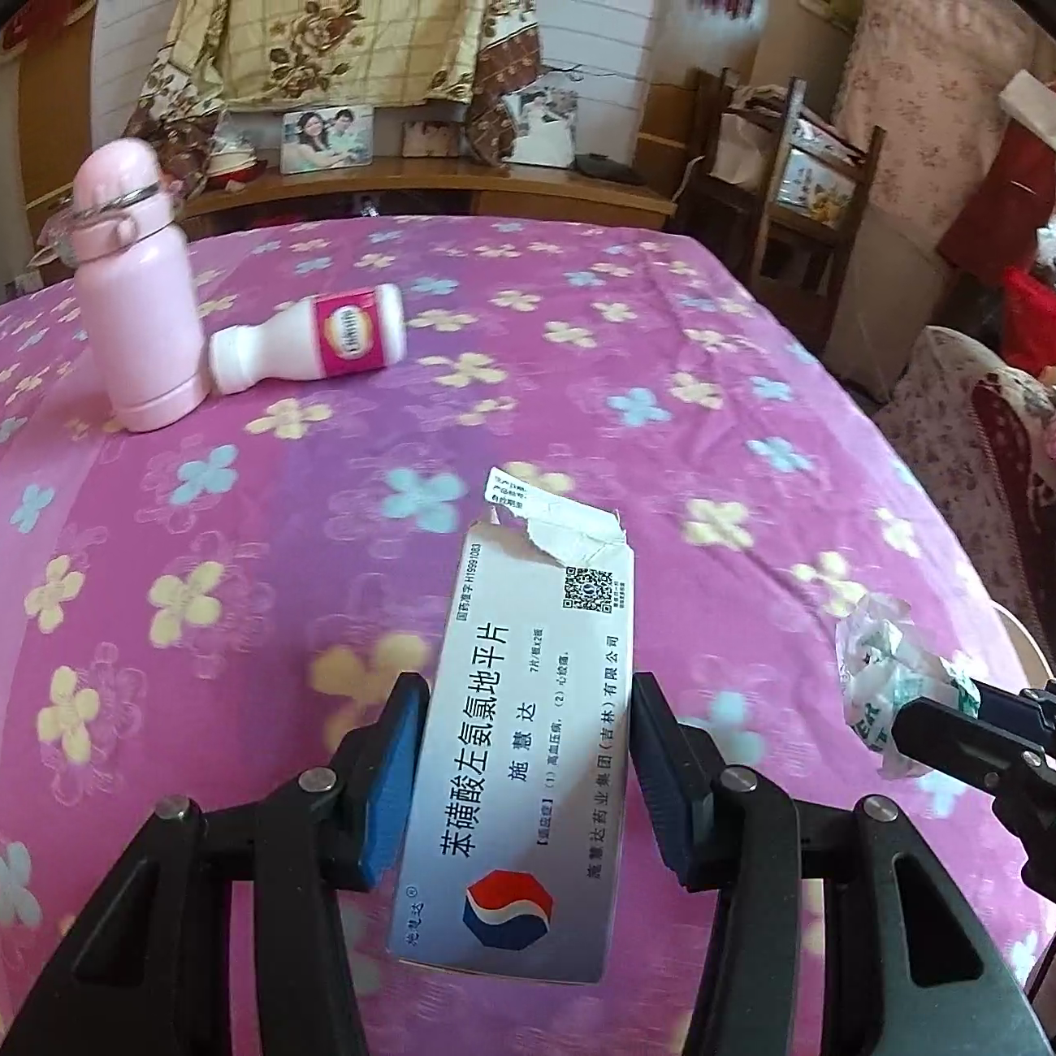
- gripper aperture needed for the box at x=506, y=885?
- 43 millimetres
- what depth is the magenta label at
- 231 millimetres
